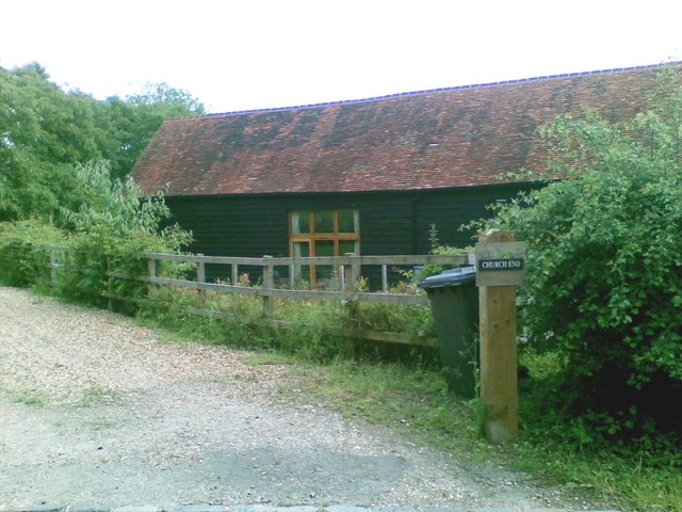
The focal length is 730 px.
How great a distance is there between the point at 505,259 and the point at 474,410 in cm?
128

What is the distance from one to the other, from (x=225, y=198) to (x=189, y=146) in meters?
4.66

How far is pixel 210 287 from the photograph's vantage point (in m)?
11.2

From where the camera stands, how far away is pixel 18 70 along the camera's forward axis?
125 ft

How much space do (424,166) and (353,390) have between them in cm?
1240

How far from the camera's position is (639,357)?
201 inches

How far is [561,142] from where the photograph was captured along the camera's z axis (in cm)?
700

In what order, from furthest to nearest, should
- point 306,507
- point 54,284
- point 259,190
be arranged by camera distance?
point 259,190, point 54,284, point 306,507

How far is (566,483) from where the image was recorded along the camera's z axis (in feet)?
16.1

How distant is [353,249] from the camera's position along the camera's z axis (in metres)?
20.2

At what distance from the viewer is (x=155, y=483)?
499cm

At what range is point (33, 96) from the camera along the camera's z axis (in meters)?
34.4

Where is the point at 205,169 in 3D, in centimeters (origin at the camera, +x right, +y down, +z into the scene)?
(-439, -281, 2348)

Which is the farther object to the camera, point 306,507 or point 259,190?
point 259,190

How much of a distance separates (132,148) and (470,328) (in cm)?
3921

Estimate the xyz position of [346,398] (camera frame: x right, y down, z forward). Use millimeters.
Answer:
(57, 1385, 7074)

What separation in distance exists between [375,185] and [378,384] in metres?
12.1

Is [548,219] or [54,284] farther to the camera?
[54,284]

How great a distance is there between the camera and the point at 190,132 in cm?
2659

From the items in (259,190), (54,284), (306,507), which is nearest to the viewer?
(306,507)

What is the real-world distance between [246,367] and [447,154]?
38.7ft

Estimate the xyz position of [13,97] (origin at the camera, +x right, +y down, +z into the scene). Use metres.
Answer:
(-14.90, -7.20, 33.03)
